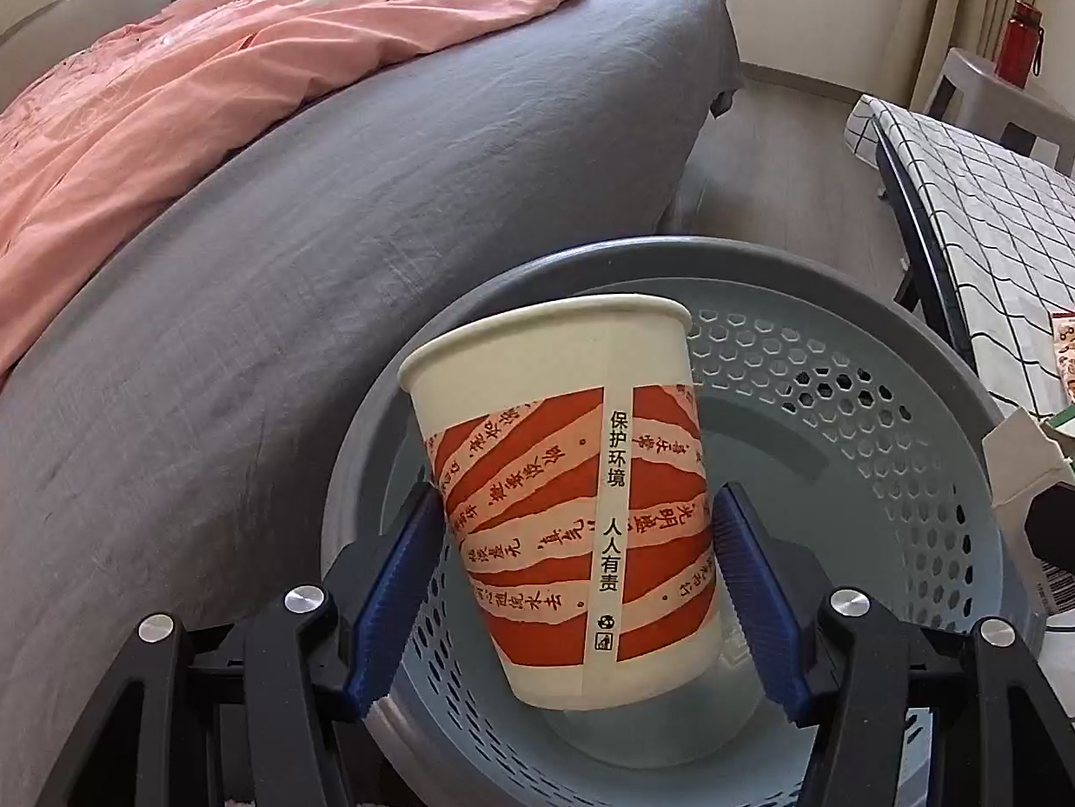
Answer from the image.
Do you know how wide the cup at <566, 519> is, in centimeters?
5.6

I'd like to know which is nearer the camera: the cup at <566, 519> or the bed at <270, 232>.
cup

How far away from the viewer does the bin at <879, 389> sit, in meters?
0.232

